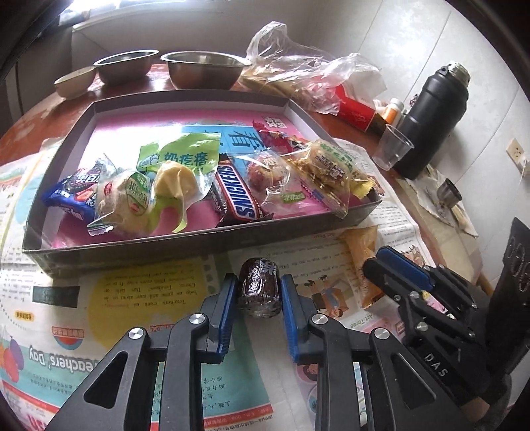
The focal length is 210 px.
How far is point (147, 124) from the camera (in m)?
0.198
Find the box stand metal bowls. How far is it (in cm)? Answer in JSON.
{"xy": [205, 68], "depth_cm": 24.1}
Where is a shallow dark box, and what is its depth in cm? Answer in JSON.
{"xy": [199, 246], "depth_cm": 12.1}
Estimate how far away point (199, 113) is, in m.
0.237
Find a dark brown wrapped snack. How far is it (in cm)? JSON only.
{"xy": [260, 287], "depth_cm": 10.7}
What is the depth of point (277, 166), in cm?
15.2
